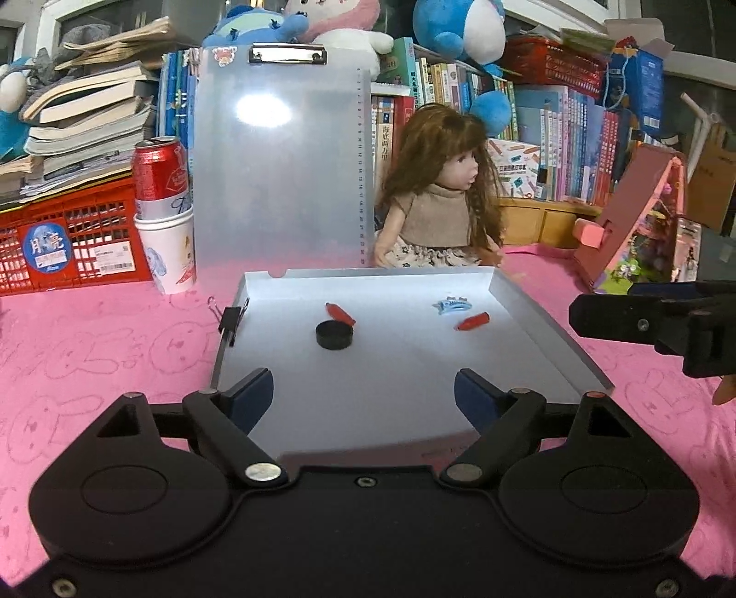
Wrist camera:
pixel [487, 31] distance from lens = 0.43 m.
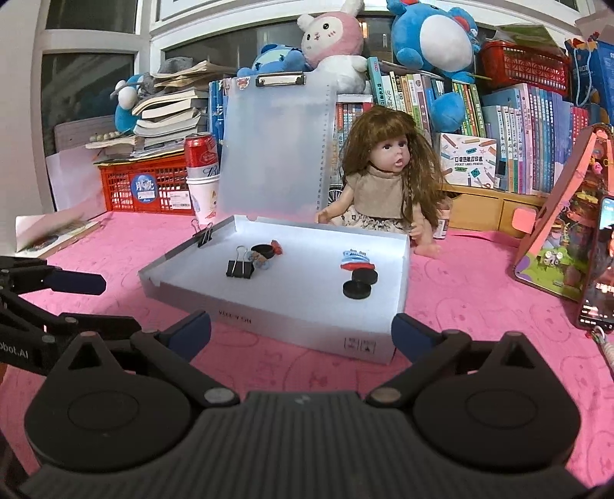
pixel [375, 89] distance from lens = 0.49 m.
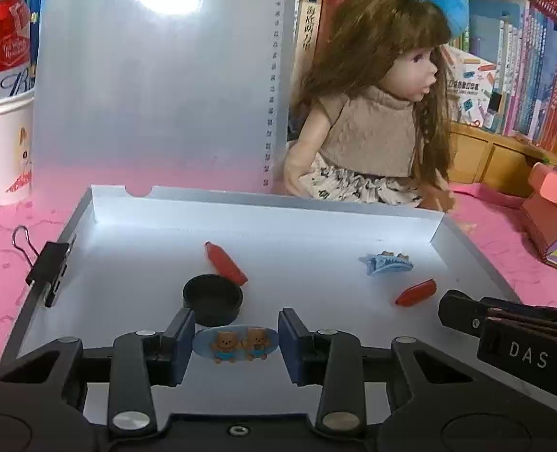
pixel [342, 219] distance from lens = 0.28 m.
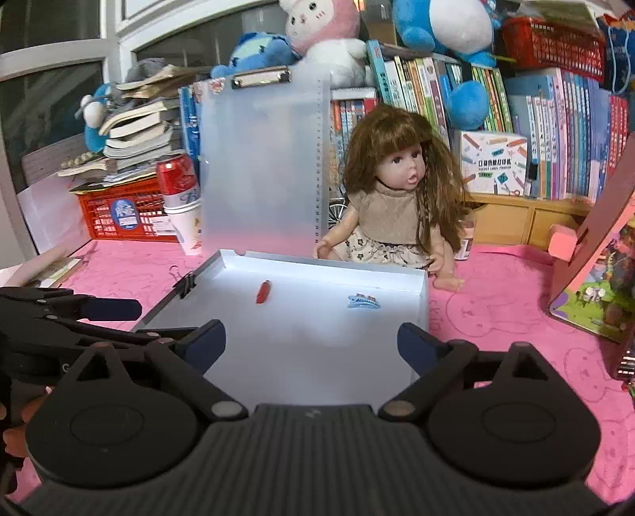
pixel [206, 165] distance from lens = 0.46 m.
